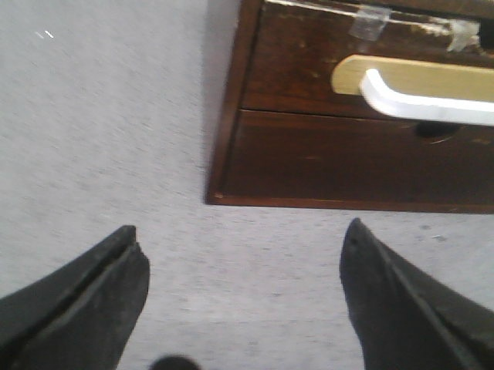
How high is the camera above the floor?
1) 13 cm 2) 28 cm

2

